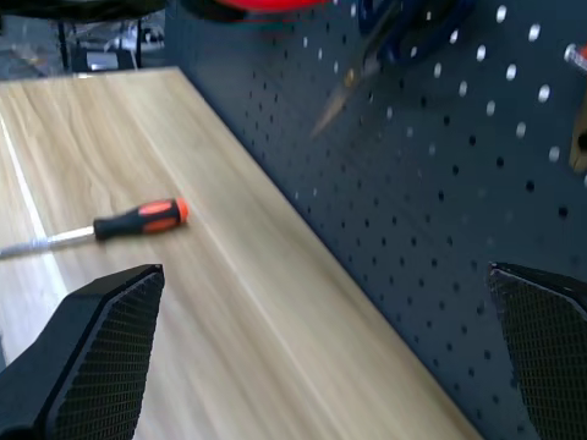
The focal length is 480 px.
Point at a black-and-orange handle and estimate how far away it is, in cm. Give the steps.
Position in the image: (162, 215)
Opposite edges: (95, 231), (187, 208)
Apparent span = sqrt((187 - 95)^2 + (231 - 208)^2) = 95 px
Real span ≈ 8.5 cm
Depth = focal length * real span / apparent span = 480 * 8.5 / 95 = 42.9 cm
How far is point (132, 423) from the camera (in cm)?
8.4
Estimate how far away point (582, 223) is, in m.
0.257
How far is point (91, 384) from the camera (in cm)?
6.7
